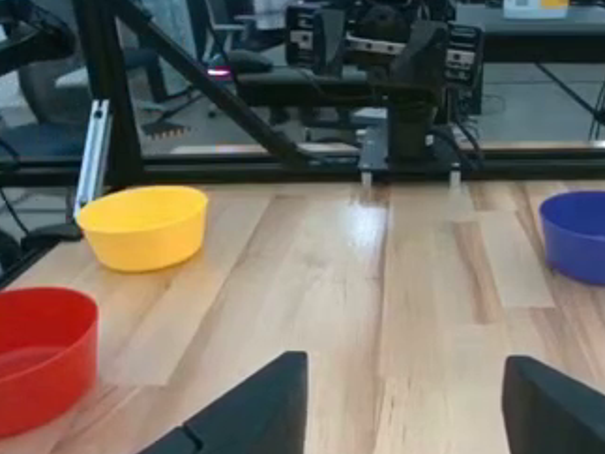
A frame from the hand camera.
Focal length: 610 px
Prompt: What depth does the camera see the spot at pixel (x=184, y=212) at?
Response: around 63.6 centimeters

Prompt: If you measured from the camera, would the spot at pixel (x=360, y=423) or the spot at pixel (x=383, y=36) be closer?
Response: the spot at pixel (x=360, y=423)

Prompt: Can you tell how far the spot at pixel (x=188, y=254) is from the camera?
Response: around 58.9 centimeters

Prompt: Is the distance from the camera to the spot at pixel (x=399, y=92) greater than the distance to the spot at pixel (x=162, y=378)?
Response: yes

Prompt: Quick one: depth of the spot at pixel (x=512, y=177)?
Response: around 74.7 centimeters

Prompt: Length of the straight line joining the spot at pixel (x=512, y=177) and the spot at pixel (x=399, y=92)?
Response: around 17.6 centimeters

